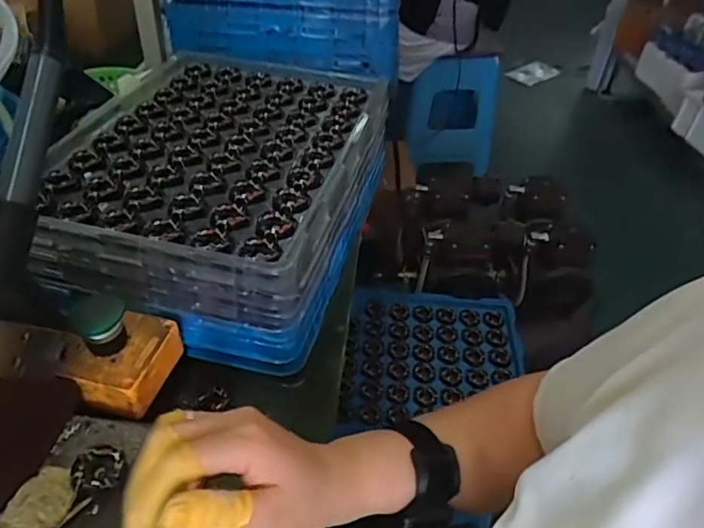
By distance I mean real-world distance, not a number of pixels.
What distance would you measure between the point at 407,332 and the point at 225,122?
44.0 cm

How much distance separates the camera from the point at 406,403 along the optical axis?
0.757 m

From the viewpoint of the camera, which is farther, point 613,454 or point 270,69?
point 270,69

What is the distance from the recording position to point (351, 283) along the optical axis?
580 millimetres

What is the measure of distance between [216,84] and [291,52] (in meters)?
0.281

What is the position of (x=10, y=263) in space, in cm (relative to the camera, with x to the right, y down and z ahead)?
(-13.5, 0.0, 21.7)

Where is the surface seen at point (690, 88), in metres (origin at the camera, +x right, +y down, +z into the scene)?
(1.203, -0.622, 1.955)

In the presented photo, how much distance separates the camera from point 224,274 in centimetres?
40.8

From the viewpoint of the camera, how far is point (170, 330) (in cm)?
43.0

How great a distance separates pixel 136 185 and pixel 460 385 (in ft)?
1.709

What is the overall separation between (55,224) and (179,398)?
6.58 inches

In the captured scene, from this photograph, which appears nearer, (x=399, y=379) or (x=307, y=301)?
(x=307, y=301)

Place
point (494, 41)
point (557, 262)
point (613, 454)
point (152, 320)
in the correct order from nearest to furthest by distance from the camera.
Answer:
point (613, 454) < point (152, 320) < point (557, 262) < point (494, 41)

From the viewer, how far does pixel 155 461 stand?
0.294 m

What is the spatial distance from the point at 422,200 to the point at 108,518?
0.863 meters

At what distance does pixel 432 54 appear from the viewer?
69.18 inches

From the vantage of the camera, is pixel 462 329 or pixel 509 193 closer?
pixel 462 329

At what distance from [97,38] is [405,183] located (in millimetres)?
760

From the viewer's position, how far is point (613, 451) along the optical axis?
242mm

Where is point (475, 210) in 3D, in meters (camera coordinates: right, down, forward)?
(0.250, -0.110, 1.119)

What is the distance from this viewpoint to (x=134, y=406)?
39.8cm

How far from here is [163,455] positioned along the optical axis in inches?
11.59

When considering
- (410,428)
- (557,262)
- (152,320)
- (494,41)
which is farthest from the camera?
(494,41)
